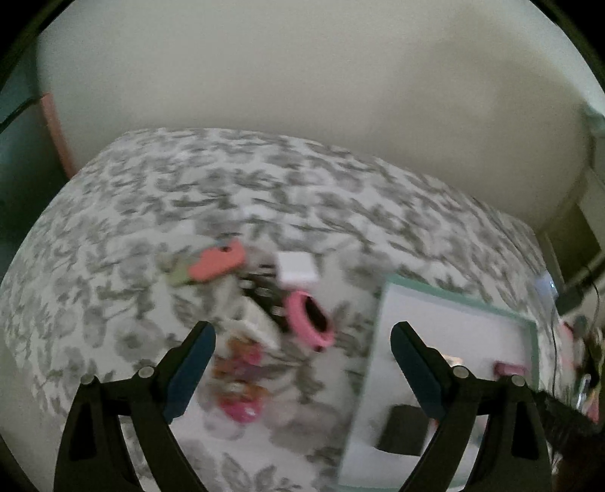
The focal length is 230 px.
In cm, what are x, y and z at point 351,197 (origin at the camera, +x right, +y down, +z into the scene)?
(8.0, -10.0, 35.8)

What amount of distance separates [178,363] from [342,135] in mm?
521

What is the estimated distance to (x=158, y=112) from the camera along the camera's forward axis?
49.0 cm

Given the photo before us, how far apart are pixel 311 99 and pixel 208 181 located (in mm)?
282

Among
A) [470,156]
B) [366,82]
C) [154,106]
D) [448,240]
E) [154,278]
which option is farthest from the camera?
[154,106]

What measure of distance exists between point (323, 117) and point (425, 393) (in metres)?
0.52

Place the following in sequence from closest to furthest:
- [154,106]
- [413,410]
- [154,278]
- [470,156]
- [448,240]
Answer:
1. [413,410]
2. [154,278]
3. [448,240]
4. [470,156]
5. [154,106]

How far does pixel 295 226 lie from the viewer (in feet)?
1.00

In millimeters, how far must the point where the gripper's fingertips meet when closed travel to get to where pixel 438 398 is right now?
86

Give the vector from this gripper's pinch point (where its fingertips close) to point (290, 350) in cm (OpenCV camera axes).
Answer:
(-1.1, 5.7, 9.5)

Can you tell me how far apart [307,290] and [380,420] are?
0.548 ft

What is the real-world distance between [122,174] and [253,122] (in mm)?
336

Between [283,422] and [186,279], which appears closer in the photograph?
[283,422]

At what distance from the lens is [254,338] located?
198 mm

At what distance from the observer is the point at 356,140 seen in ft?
1.51

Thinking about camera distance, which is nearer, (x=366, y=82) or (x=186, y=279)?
(x=186, y=279)

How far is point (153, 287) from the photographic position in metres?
0.25

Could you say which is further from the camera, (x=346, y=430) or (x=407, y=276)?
(x=407, y=276)

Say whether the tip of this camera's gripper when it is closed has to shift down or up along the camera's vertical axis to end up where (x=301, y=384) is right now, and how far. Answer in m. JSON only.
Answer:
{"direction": "down", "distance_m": 0.087}

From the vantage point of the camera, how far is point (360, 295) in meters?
0.27

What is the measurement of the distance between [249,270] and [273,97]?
0.41 metres

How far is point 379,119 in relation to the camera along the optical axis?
41.0cm

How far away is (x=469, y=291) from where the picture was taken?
27.4 cm

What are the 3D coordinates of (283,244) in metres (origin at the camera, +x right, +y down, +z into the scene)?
(-0.023, -0.020, 0.295)

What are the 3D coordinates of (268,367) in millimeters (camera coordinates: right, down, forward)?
(-33, 107, 213)

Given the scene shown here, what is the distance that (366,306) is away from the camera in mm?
259

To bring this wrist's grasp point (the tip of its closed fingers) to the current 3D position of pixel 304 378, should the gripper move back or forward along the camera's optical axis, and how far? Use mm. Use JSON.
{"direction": "forward", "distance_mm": 79}
